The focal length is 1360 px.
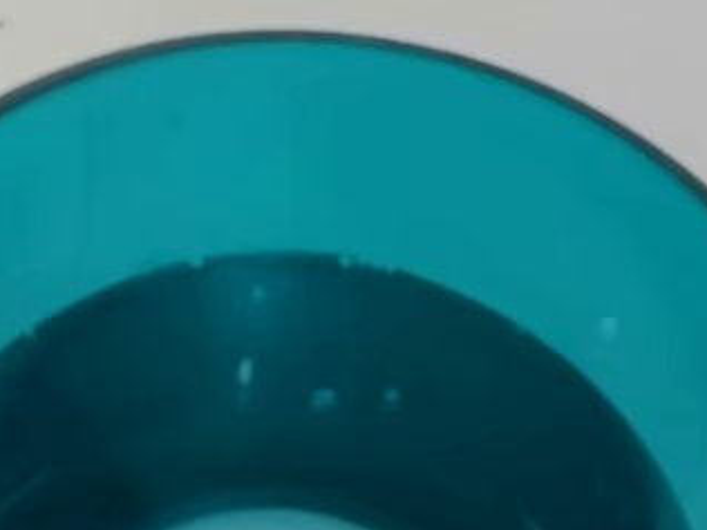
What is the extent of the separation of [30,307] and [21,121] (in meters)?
0.020

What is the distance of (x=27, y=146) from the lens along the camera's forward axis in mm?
103

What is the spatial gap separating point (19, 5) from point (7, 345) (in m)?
0.149

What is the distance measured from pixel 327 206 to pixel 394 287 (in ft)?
0.038

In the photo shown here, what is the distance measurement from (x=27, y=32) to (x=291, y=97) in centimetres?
14.5

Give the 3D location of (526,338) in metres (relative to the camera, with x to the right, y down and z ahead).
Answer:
(0.016, 0.007, 0.127)

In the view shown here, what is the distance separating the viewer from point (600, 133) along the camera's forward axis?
0.354 ft

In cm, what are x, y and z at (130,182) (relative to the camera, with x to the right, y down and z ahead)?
(-1.9, -0.7, 11.3)

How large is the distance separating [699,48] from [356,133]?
17.2cm

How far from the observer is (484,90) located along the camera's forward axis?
111mm

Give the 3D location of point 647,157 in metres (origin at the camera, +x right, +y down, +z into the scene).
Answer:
(0.023, -0.008, 0.106)

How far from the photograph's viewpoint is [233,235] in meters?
0.123

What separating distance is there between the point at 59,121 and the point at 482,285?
0.140 ft

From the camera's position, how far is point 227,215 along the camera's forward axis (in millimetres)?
121

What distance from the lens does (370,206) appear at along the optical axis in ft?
0.401

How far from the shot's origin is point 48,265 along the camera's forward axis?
0.113m

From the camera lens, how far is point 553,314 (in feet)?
0.404

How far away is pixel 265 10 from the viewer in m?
0.257
